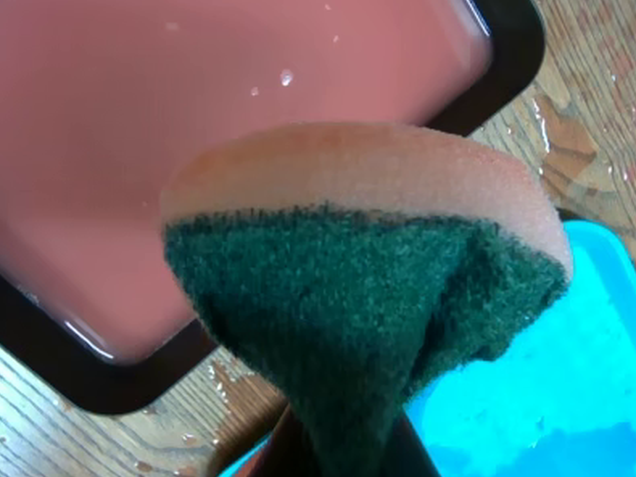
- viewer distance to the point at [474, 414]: 0.33 m
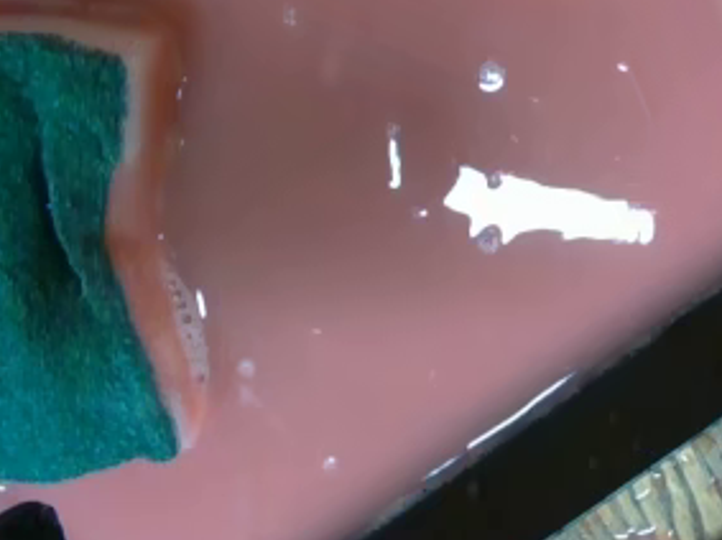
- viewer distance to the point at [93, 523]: 0.21 m
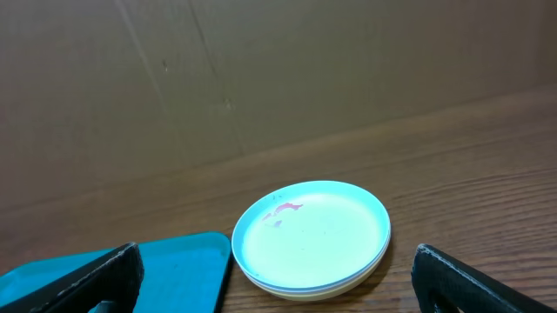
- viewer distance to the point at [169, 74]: 0.59 m
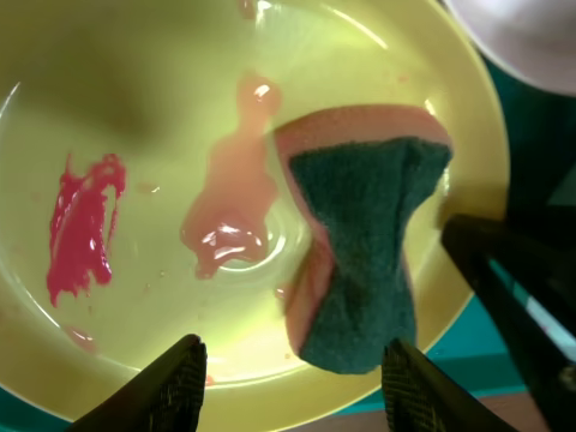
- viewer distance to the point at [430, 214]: 0.15 m
